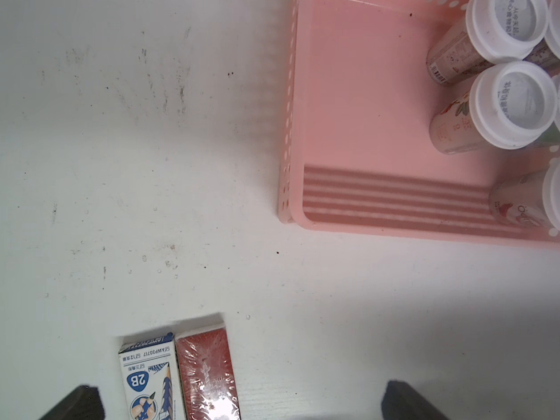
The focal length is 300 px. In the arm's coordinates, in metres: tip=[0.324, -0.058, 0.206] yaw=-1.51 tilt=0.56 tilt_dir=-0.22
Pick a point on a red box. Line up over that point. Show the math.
Red box: at (216, 409)
Where the gripper would land: (210, 297)
Offset right in the image ≈ 0.004 m
Offset up in the image ≈ -0.091 m
Image right, in the arm's axes = (cos(yaw), sin(yaw)) = (cos(-1.51), sin(-1.51)) = (0.061, -0.998)
Image up, in the arm's axes = (-sin(yaw), cos(yaw)) = (0.998, 0.061)
Move = offset right × image right + offset up × image up = 0.004 × (0.061, -0.998) + (-0.091) × (0.998, 0.061) = (-0.091, -0.010) m
Target = tip + move = (0.324, -0.058) + (-0.091, -0.010) = (0.233, -0.068) m
Distance to move = √((-0.091)² + (-0.010)²) = 0.092 m
Lined up before moving (within 0.02 m)? 0.092 ≥ 0.02, so no
